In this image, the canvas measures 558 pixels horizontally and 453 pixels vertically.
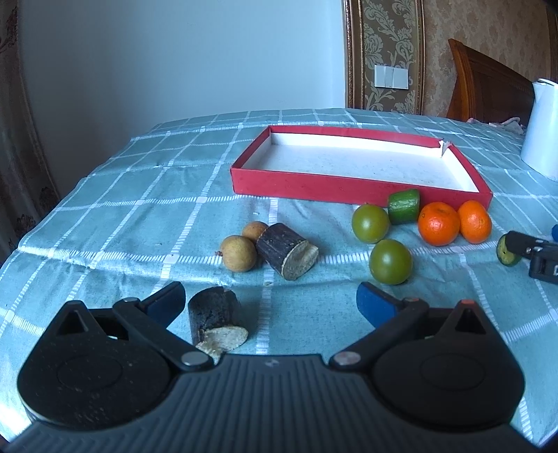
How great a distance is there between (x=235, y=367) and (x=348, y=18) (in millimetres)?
1017

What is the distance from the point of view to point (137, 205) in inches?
12.30

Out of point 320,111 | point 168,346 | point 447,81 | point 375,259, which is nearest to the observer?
point 168,346

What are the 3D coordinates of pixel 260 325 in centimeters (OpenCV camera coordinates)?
(-0.8, 7.1, 16.6)

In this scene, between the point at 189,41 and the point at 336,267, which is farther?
the point at 189,41

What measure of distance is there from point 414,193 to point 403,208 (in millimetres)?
19

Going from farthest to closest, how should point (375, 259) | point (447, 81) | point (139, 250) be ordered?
1. point (447, 81)
2. point (139, 250)
3. point (375, 259)

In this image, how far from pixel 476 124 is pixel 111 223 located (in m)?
1.04

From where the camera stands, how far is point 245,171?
0.28m

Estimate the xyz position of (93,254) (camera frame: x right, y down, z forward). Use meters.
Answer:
(-0.193, 0.037, 0.232)

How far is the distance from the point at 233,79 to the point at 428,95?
0.90 meters

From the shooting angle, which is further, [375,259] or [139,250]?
[139,250]

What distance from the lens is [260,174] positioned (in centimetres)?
28.0

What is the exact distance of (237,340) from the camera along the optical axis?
14.7 centimetres

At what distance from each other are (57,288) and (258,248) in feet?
0.70

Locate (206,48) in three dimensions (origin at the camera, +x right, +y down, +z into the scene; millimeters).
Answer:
(-228, -594, 737)

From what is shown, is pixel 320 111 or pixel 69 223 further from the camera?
pixel 320 111

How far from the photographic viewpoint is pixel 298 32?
2.500 feet

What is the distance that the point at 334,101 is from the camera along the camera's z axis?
3.028 ft

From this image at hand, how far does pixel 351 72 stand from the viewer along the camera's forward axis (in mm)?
807

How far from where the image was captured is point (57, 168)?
0.78 meters

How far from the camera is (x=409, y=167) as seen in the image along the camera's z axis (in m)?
0.35

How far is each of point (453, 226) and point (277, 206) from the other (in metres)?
0.19
